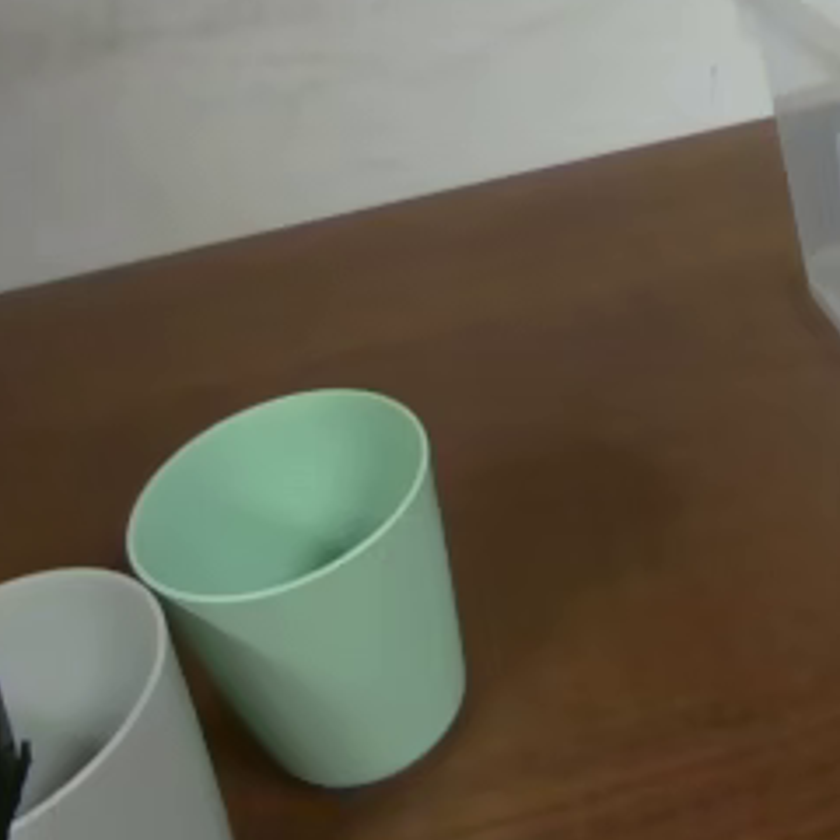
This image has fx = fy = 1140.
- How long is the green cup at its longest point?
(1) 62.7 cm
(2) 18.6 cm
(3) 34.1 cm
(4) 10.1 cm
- 4
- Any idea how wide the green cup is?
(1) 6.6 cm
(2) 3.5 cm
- 1
